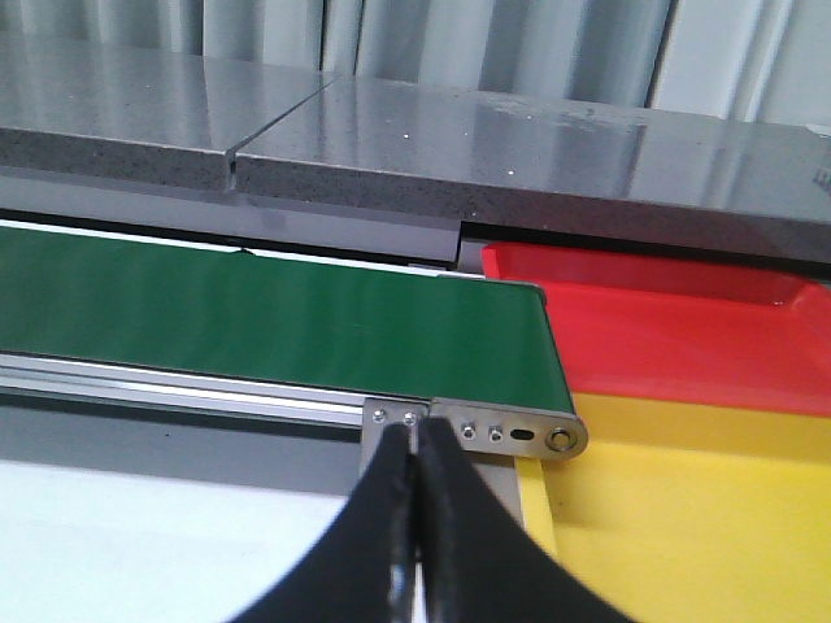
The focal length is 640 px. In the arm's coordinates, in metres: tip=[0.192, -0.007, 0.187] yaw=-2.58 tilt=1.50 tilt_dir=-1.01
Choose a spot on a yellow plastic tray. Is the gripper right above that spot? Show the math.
Yellow plastic tray: pixel (691, 512)
Where the gripper would land: below the picture
Error right in the picture ≈ 0.166 m
Error up in the picture ≈ 0.189 m
Picture right, in the arm's axes = (cos(yaw), sin(yaw)) = (cos(-2.58), sin(-2.58)) = (-0.846, -0.533)
Picture up, in the arm's axes = (-sin(yaw), cos(yaw)) = (0.533, -0.846)
Move = error right × picture right + error up × picture up = 0.166 × (-0.846, -0.533) + 0.189 × (0.533, -0.846) = (-0.040, -0.248) m
New position = tip + move = (0.192, -0.007) + (-0.040, -0.248) = (0.152, -0.255) m
Length of the move = √((-0.040)² + (-0.248)²) = 0.251 m
Lined up (within 0.02 m)? 0.251 ≥ 0.02, so no
